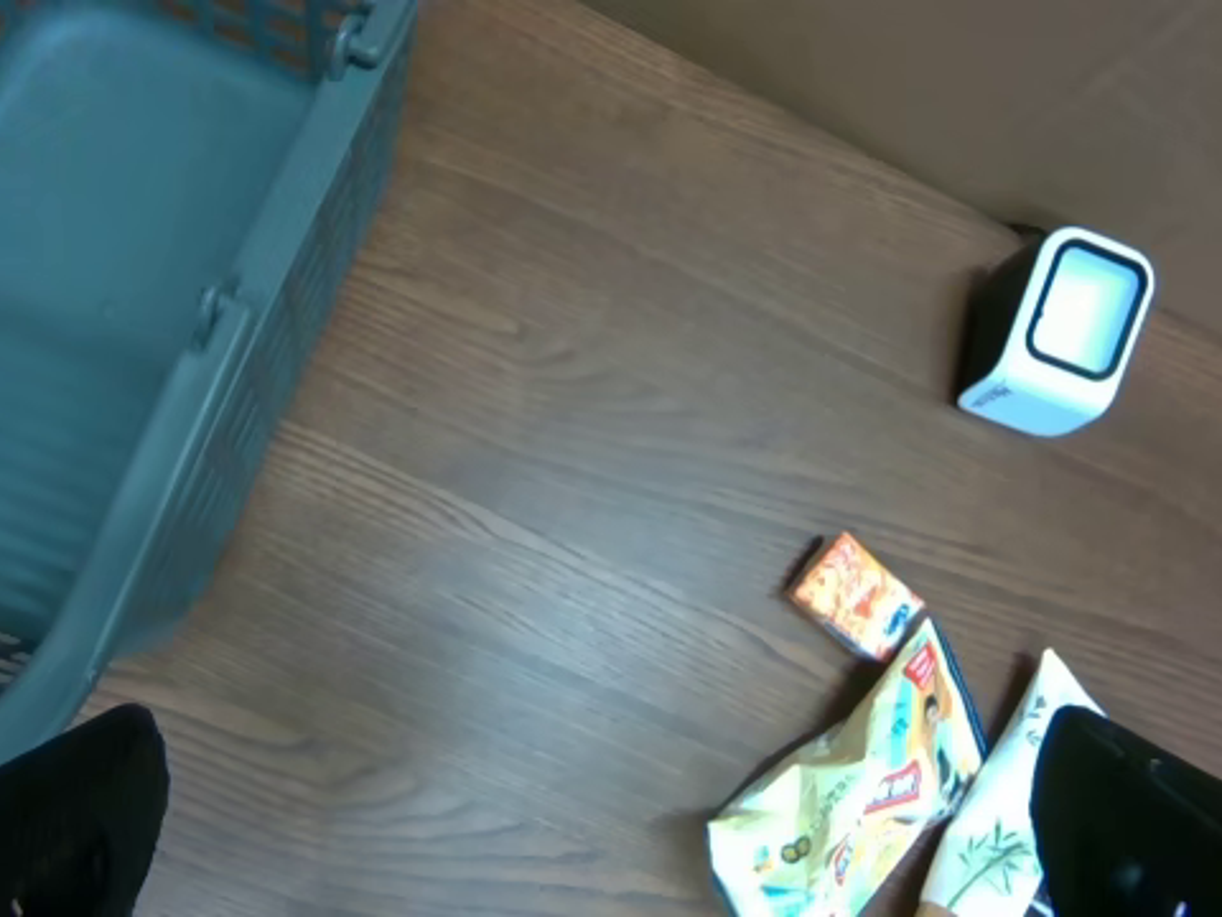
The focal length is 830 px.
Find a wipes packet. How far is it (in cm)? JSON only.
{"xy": [821, 826], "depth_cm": 47.6}
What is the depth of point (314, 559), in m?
0.491
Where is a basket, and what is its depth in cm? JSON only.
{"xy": [75, 177], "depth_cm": 48.3}
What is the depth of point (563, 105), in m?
0.591
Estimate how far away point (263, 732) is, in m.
0.466
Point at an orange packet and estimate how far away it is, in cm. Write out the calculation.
Location: (849, 594)
Edges: (812, 559), (900, 641)
Size in the image = sqrt((900 - 812)**2 + (641 - 559)**2) = 120 px
Real size ~ 7.7 cm
Distance from the camera = focal length * real size / size in the image = 830 * 7.7 / 120 = 53.3 cm
